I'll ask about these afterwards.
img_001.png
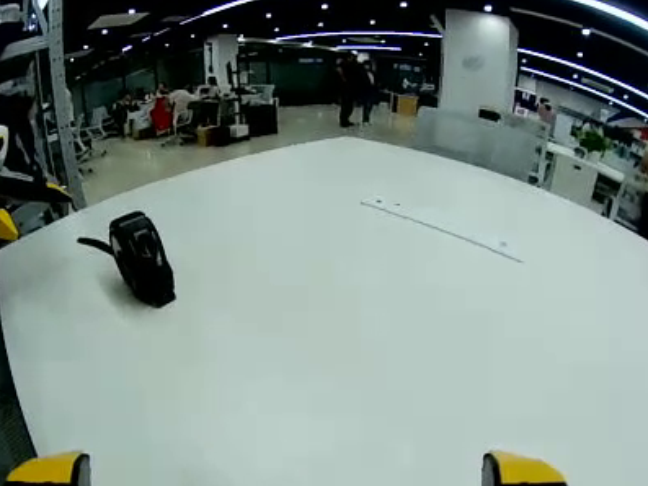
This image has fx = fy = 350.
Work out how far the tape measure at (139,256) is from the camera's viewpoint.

About 12.5 inches.

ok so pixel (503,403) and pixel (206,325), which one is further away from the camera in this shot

Pixel (206,325).

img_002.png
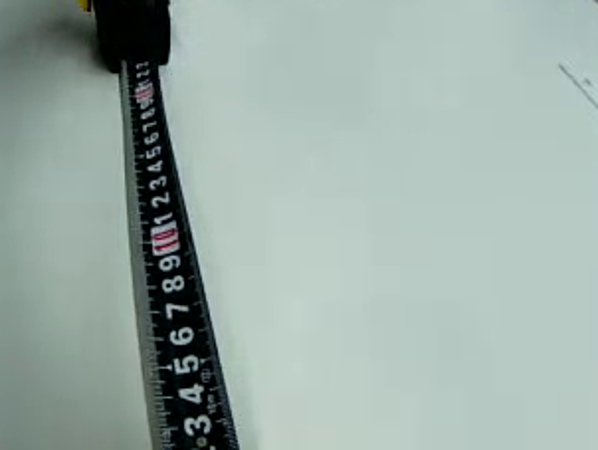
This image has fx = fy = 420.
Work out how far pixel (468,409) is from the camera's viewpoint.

About 5.6 inches.

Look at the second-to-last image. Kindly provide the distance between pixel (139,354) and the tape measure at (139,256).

About 4.1 inches.

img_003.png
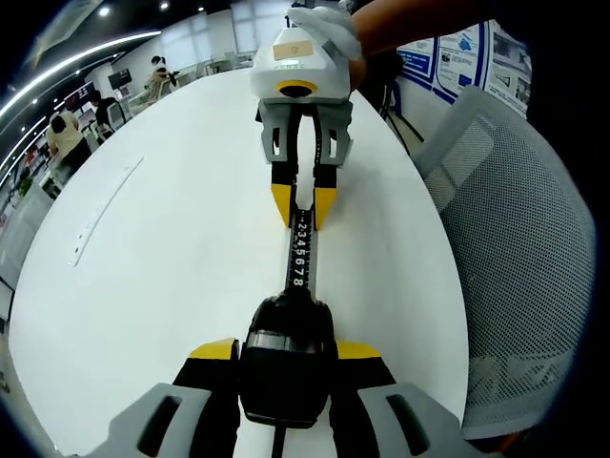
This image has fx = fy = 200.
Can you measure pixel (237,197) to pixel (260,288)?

About 5.1 inches.

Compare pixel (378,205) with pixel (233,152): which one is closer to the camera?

Pixel (378,205).

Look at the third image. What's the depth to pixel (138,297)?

About 6.9 inches.

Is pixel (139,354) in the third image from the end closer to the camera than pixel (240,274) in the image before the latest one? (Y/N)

N.

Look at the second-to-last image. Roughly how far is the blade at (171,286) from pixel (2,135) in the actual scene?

About 5.9 inches.

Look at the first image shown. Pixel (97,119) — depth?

About 198.3 inches.

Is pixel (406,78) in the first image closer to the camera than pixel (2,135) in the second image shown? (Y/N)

N.

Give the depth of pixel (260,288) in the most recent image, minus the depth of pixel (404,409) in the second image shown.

1.7 inches.

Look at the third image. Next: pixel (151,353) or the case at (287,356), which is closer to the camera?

The case at (287,356).

